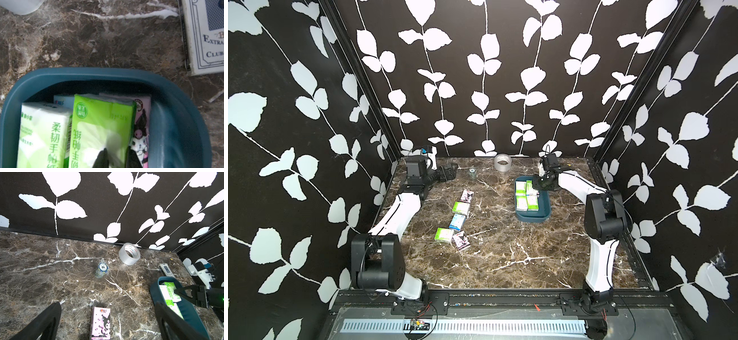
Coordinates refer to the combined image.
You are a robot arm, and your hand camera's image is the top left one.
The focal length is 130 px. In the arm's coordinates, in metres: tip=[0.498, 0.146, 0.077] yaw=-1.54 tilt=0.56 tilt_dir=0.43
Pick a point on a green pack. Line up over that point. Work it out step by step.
Green pack: at (100, 122)
Where the gripper would land: (116, 154)
Gap right in the picture ~ -0.011 m
Gap up in the picture ~ 0.021 m
Picture right, in the arm's axes = (cos(yaw), sin(yaw)) = (cos(-1.54), sin(-1.54)) = (0.031, -1.000)
Picture up, in the arm's axes = (-sin(yaw), cos(yaw)) = (1.000, 0.031)
Move = gap right * picture right + gap up * picture up = -0.011 * (0.031, -1.000) + 0.021 * (1.000, 0.031) = (0.021, 0.012) m
New position = tip + move = (0.498, 0.146) + (0.021, 0.012) = (0.519, 0.158) m
Length of the move = sqrt(0.021**2 + 0.012**2) = 0.024 m
Already lined up (within 0.02 m)? 0.024 >= 0.02, so no
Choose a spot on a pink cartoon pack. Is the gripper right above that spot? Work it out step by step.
Pink cartoon pack: at (142, 122)
Where the gripper would land: (116, 154)
Gap right in the picture ~ 0.019 m
Gap up in the picture ~ 0.018 m
Picture right, in the arm's axes = (cos(yaw), sin(yaw)) = (cos(-1.54), sin(-1.54)) = (0.031, -1.000)
Picture up, in the arm's axes = (-sin(yaw), cos(yaw)) = (1.000, 0.031)
Move = gap right * picture right + gap up * picture up = 0.019 * (0.031, -1.000) + 0.018 * (1.000, 0.031) = (0.019, -0.018) m
New position = tip + move = (0.498, 0.146) + (0.019, -0.018) = (0.517, 0.128) m
Length of the move = sqrt(0.019**2 + (-0.018)**2) = 0.026 m
Lined up (within 0.02 m)? 0.026 >= 0.02, so no
